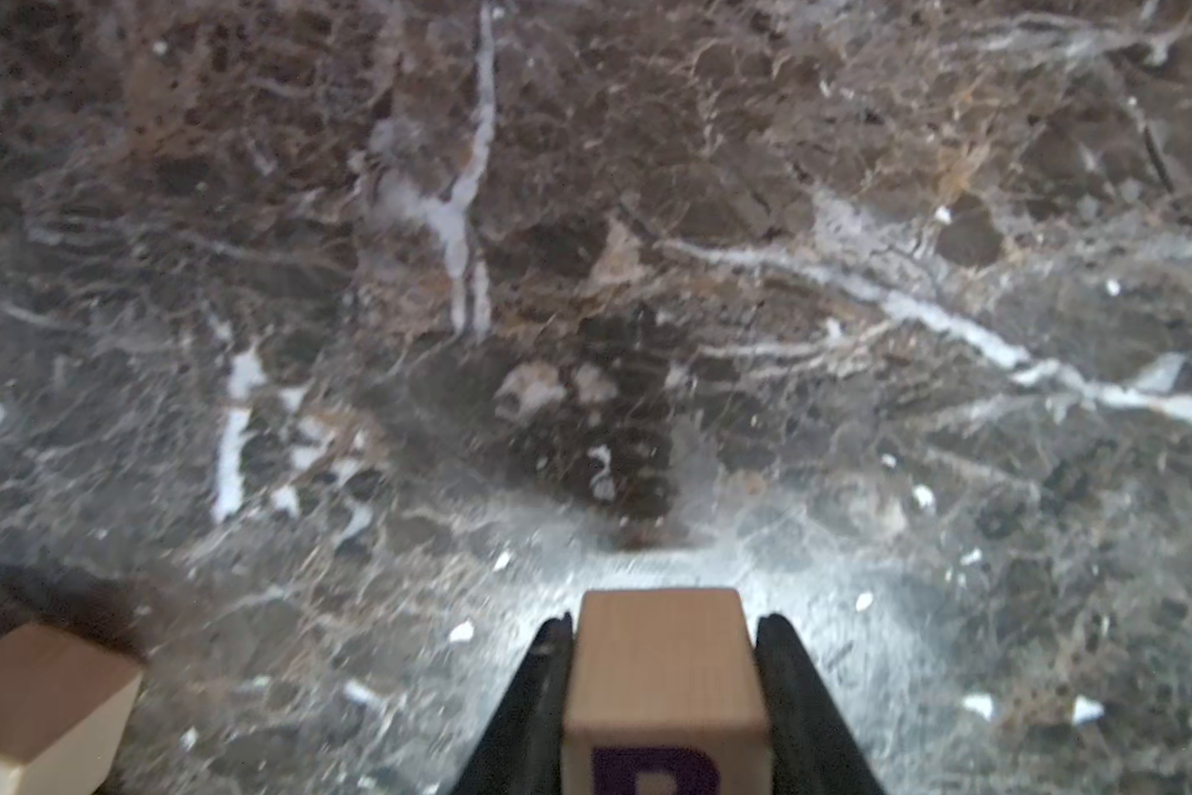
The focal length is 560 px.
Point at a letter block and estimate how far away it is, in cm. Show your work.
Location: (663, 719)
Opposite edges: (564, 713), (766, 713)
Size in pixels = 766 − 564 = 202 px
Actual size ≈ 2.6 cm
Distance = focal length × actual size ÷ size in pixels = 560 × 2.6 ÷ 202 = 7.2 cm
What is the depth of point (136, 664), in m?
0.134
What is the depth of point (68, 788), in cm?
12.2
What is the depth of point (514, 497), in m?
0.135
